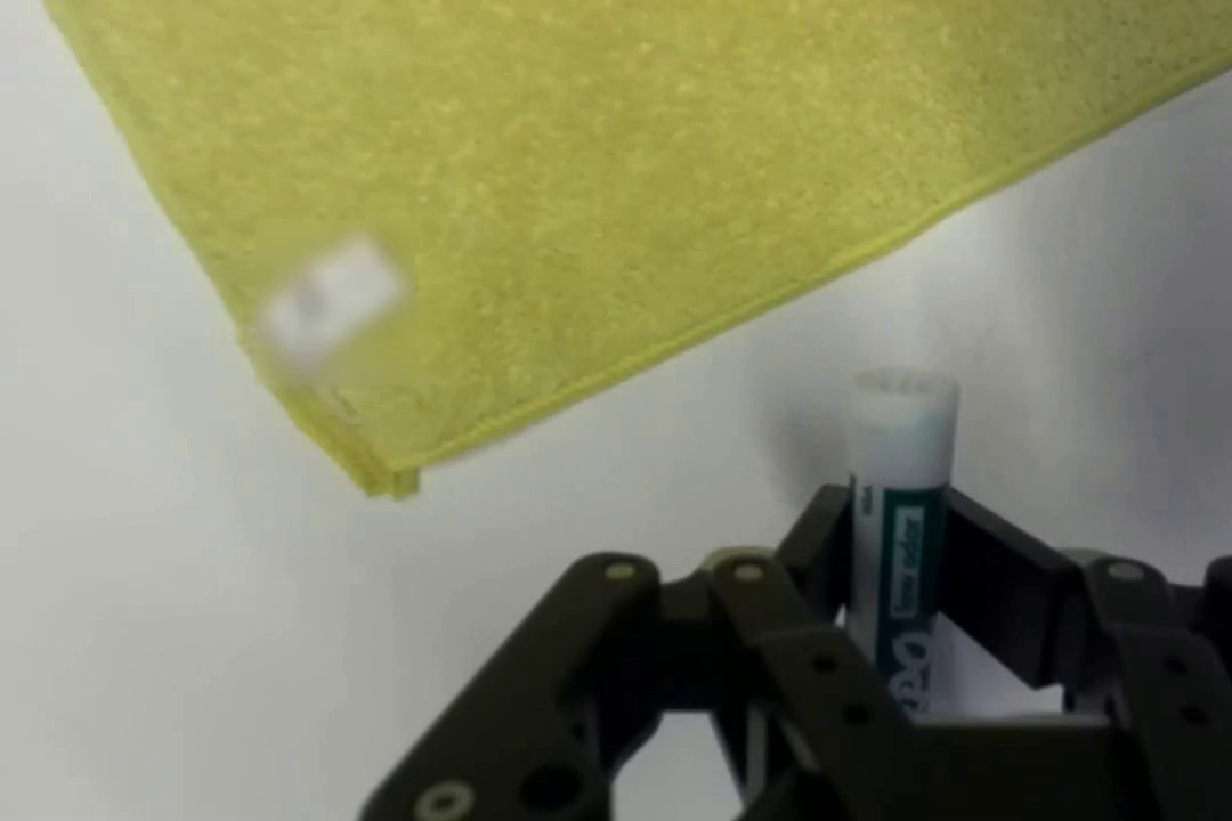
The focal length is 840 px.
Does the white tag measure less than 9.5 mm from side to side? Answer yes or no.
no

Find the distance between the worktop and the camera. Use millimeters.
214 mm

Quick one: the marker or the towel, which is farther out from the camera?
the towel

